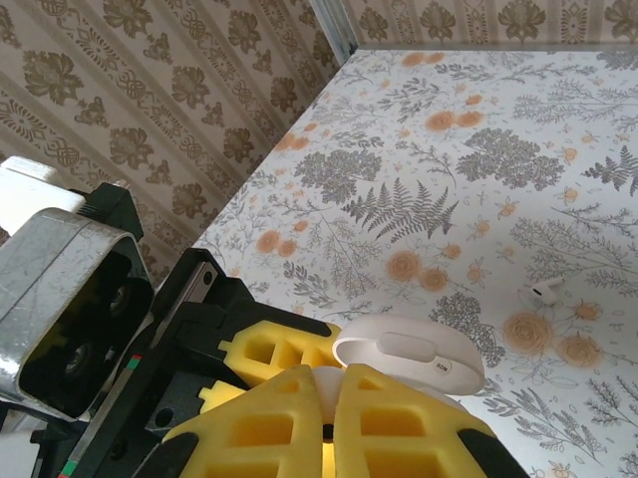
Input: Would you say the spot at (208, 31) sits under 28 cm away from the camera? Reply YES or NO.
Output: NO
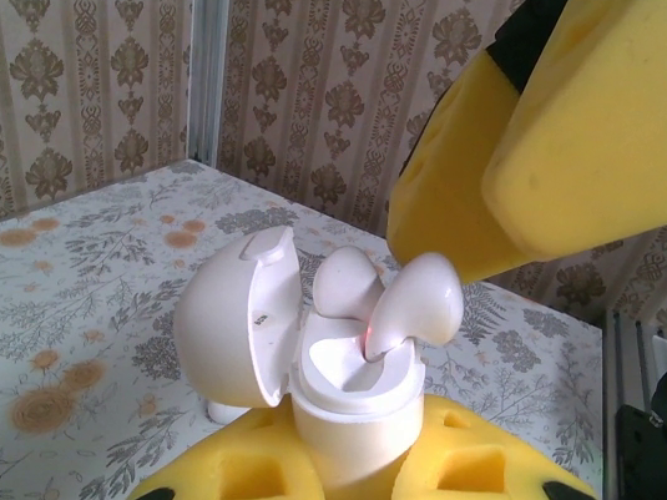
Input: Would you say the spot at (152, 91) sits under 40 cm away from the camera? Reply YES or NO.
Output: NO
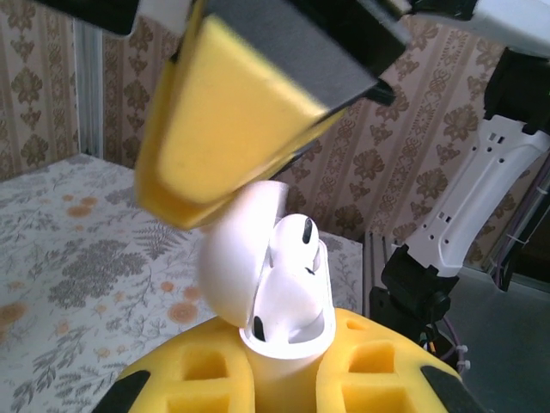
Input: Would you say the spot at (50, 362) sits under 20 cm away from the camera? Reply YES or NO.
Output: NO
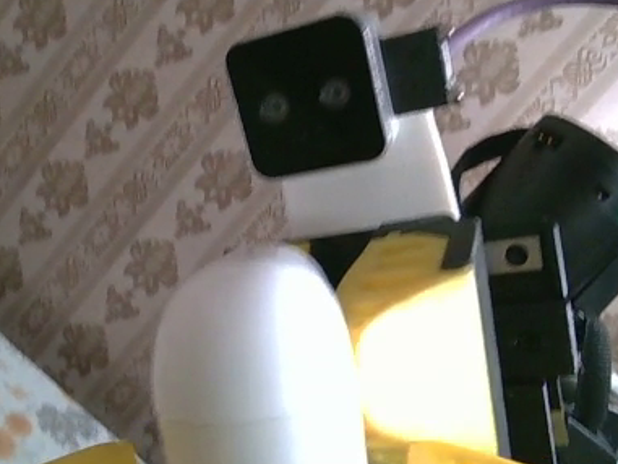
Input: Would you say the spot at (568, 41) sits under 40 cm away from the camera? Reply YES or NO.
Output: NO
